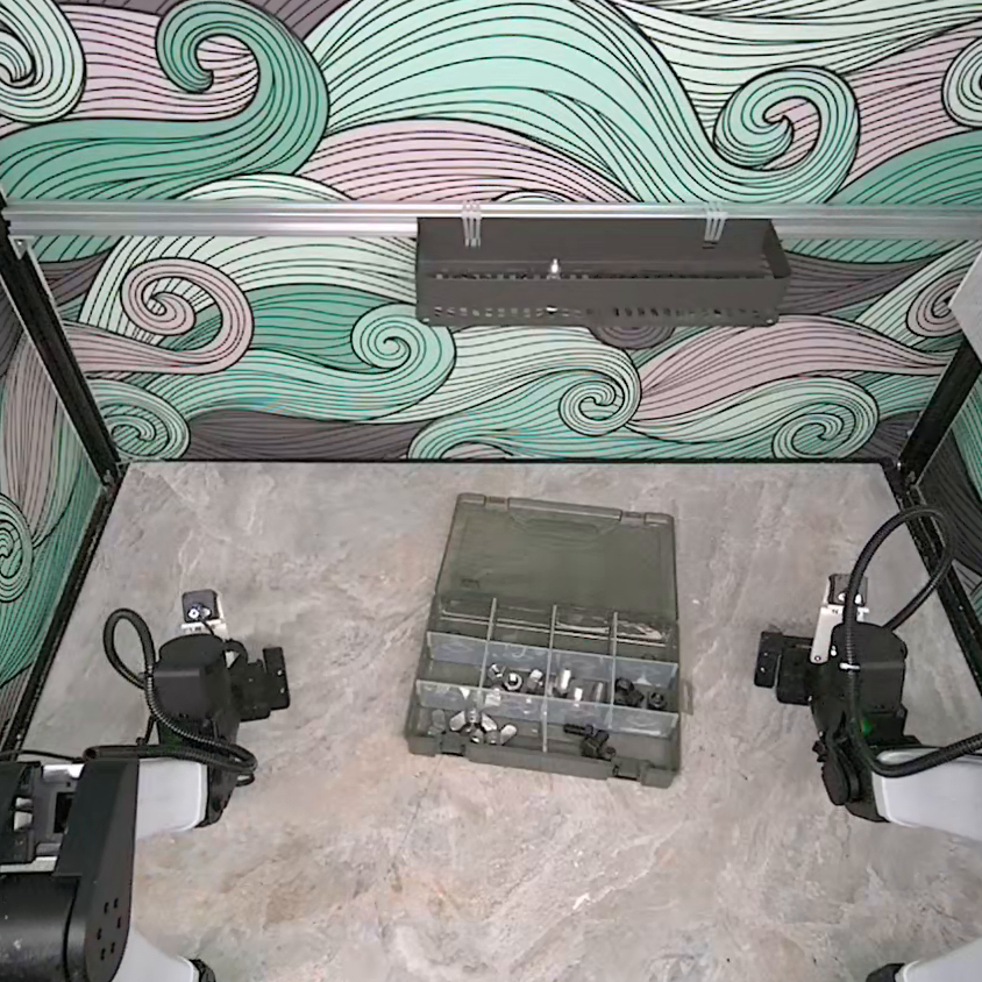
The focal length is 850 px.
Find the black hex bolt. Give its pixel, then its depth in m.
(593, 746), 0.934 m
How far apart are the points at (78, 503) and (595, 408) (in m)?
0.746
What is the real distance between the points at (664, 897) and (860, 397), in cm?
75.4
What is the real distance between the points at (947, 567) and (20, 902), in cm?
115.7
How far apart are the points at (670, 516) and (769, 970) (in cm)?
57.6
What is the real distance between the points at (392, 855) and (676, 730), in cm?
33.3
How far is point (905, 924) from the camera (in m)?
0.830
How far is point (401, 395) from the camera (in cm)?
117.8
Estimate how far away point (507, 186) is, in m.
0.961
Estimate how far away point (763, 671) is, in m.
0.896
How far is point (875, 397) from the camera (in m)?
1.201
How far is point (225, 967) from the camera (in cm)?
81.2
